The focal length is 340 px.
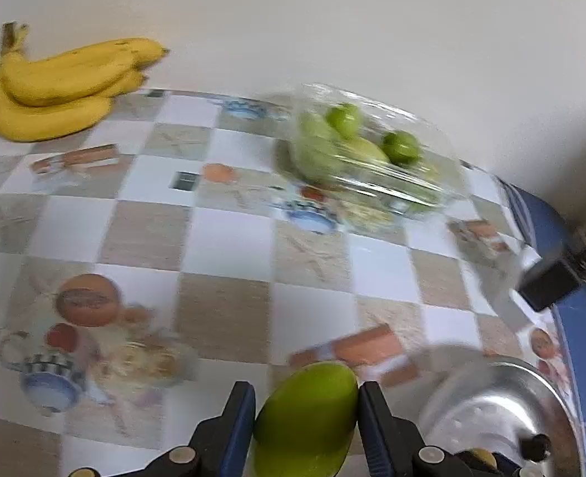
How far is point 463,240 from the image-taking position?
1.134 feet

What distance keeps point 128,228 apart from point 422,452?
24.3 centimetres

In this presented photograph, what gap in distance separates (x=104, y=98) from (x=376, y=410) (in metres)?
0.366

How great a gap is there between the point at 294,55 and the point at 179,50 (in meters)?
0.131

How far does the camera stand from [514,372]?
226 mm

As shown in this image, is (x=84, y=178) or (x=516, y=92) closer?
(x=84, y=178)

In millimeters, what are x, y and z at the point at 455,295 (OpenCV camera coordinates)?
(153, 49, 293)

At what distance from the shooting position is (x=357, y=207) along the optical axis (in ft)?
1.054

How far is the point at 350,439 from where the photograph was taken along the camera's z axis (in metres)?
0.098

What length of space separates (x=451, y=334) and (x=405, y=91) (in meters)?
0.298

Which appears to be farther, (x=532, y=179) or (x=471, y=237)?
(x=532, y=179)

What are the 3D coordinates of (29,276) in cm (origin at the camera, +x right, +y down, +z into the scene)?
(-19.3, 1.7, 19.5)

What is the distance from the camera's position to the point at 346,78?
382mm

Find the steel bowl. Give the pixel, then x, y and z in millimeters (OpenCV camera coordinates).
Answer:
(507, 408), at (190, 141, 229)

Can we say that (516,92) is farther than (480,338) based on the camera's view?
Yes

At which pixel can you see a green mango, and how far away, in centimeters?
(306, 437), 8.9 centimeters

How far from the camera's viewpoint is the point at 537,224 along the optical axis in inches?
17.54

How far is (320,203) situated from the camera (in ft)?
1.019

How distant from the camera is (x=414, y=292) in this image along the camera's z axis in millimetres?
279
